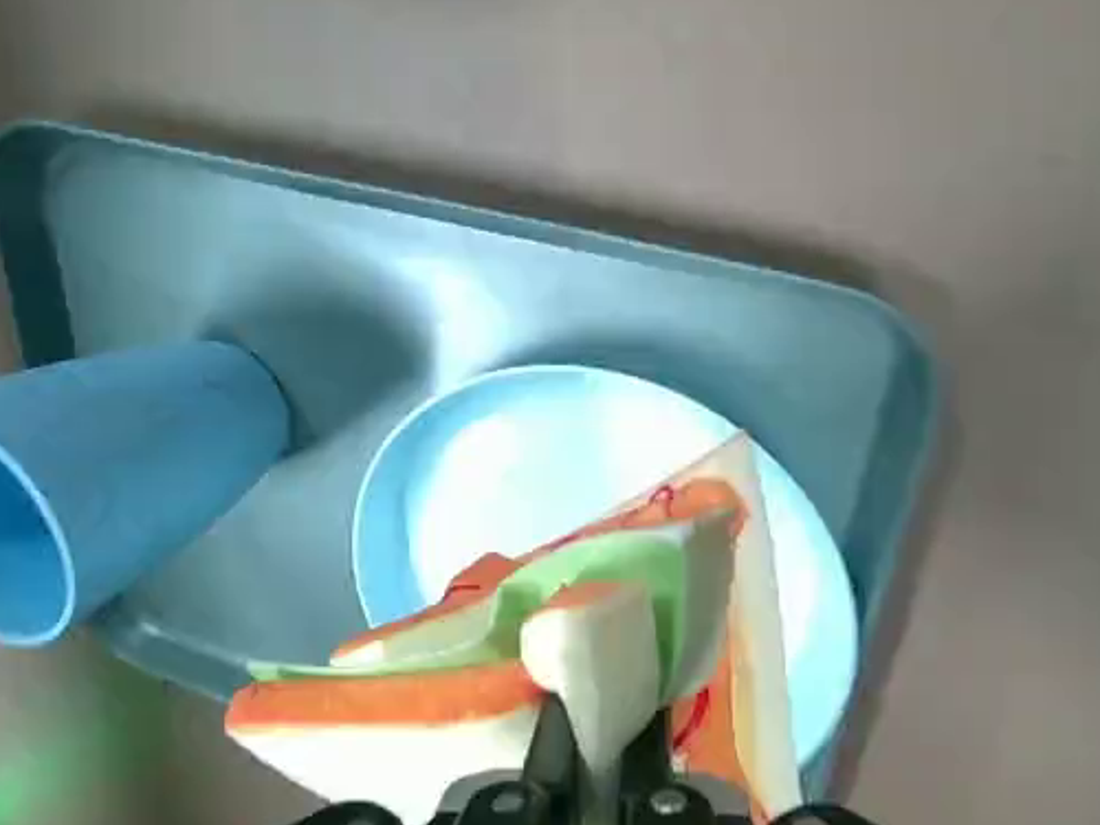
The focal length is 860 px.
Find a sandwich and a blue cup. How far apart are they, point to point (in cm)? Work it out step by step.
Sandwich: pixel (401, 696), depth ~ 15.1 cm
Blue cup: pixel (152, 452), depth ~ 26.0 cm
Offset in the image plane ~ 11.7 cm
Depth offset = 26.0 - 15.1 = 10.9 cm
Distance = sqrt(offset in the image plane**2 + depth offset**2) = sqrt(11.7**2 + 10.9**2) = 16.0 cm
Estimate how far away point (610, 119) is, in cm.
25.8
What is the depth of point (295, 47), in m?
0.277
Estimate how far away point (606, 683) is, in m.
0.134
